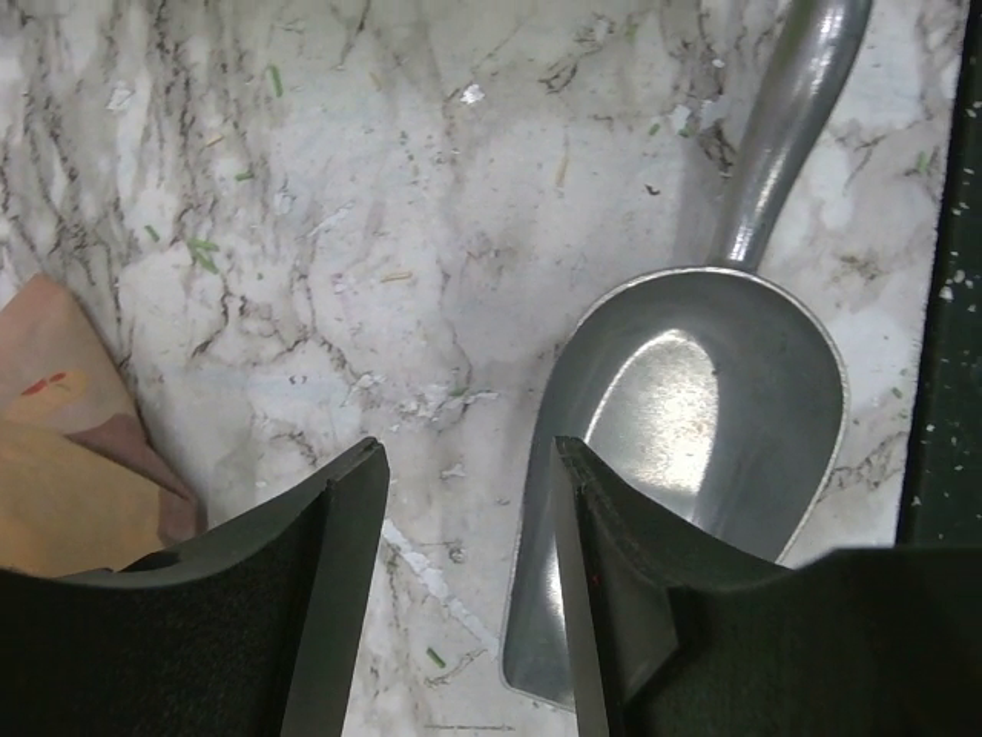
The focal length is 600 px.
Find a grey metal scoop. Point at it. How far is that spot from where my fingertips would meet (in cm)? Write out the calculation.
Where the fingertips would meet: pixel (467, 451), depth ≈ 14.9 cm
Grey metal scoop: pixel (700, 380), depth ≈ 19.9 cm
Forward = object depth − fingertip depth = 19.9 − 14.9 = 5.0 cm
Right of the fingertips ≈ 7.5 cm
Down from the fingertips ≈ -1.7 cm
Straight-line distance = √(forward² + right² + down²) = √(5.0² + 7.5² + (-1.7)²) = 9.2 cm
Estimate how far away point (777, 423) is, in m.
0.180
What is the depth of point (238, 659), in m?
0.063
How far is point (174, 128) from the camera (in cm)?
20.6
